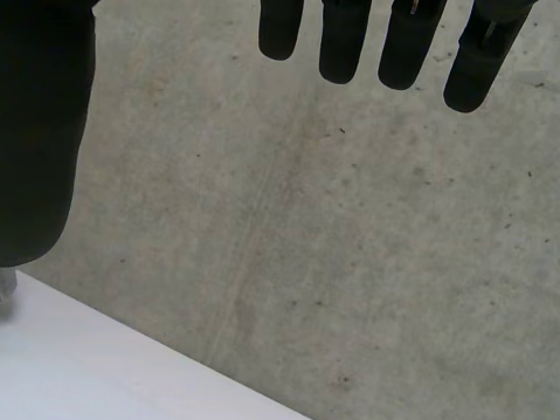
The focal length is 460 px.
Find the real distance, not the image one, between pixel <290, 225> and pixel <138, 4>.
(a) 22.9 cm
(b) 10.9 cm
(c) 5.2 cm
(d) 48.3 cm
d
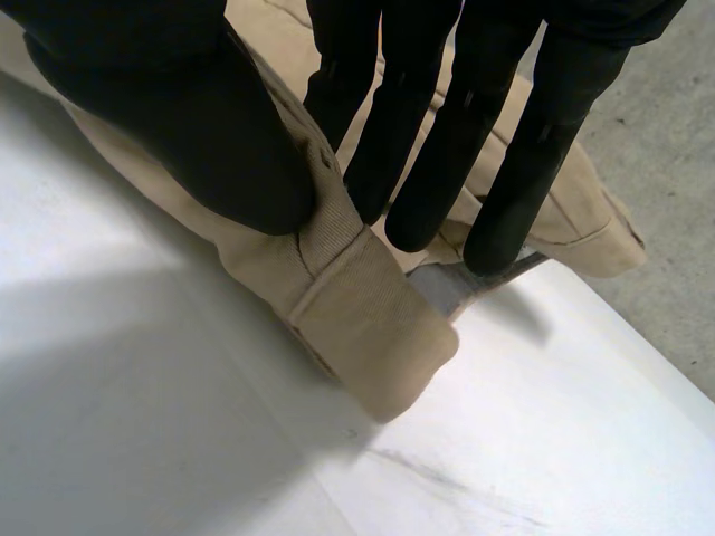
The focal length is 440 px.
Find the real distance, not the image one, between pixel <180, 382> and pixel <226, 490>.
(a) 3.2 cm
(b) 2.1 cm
a
